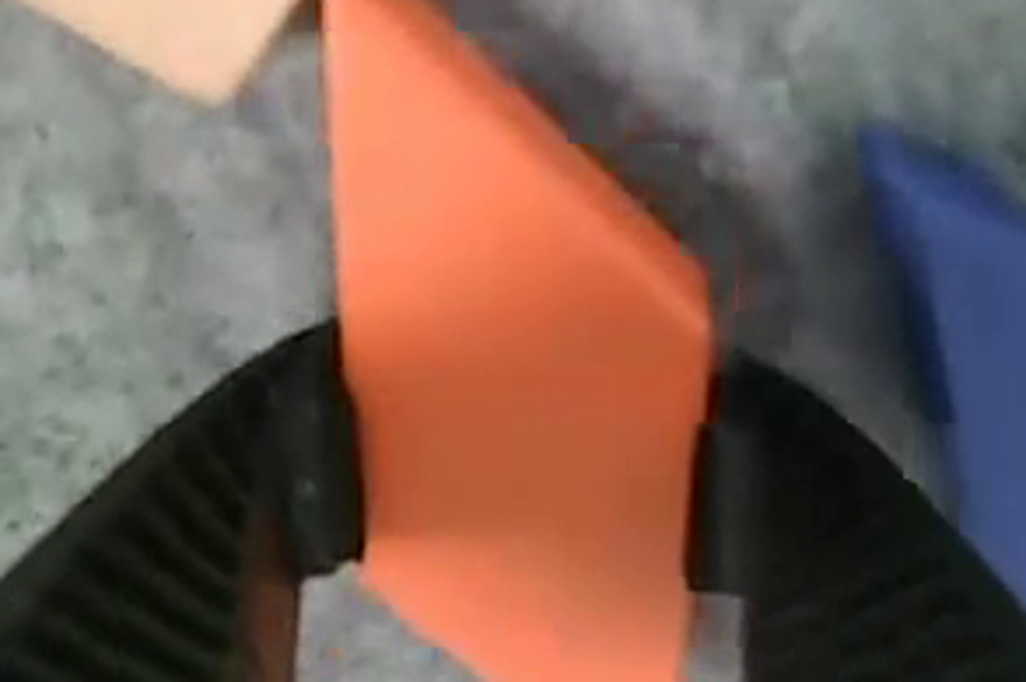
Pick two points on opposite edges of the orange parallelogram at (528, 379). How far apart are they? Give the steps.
Real size ≈ 2.6 cm
Edges: (347, 389), (710, 370)
Size in the image = sqrt((710 - 347)^2 + (389 - 370)^2) = 363 px
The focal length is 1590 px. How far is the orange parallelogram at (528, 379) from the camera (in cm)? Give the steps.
Distance from the camera = focal length * real size / size in the image = 1590 * 2.6 / 363 = 11.4 cm
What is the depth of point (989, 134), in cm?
11.0
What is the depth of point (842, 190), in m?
0.11
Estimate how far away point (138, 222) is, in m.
0.12
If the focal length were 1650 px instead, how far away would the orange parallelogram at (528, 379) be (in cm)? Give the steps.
Distance from the camera = focal length * real size / size in the image = 1650 * 2.6 / 363 = 11.8 cm
